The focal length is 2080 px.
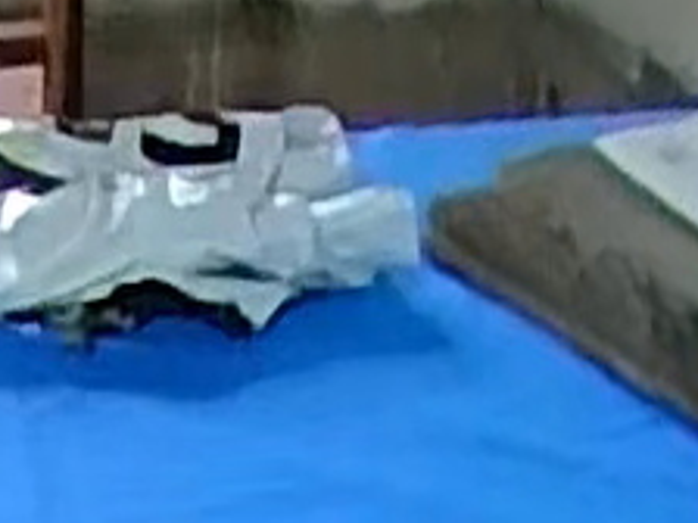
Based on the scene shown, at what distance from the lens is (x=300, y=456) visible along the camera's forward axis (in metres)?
0.751

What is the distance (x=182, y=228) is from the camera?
0.848 meters

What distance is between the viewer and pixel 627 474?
750 millimetres

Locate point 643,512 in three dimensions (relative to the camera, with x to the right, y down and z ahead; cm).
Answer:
(10.2, 8.7, 72.3)

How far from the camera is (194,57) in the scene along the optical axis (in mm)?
2470

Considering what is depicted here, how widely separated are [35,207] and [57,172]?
39 millimetres

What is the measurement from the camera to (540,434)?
30.57 inches

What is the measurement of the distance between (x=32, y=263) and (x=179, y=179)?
0.272 feet

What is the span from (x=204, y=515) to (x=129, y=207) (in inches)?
7.32

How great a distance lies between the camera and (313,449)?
0.758 m

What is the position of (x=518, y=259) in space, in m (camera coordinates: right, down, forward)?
(0.073, -0.001, 0.895)

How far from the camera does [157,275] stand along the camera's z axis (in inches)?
32.97

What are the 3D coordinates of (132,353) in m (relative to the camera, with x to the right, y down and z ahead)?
(-0.086, 0.037, 0.825)

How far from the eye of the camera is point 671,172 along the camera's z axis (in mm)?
1033

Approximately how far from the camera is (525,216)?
0.904 m
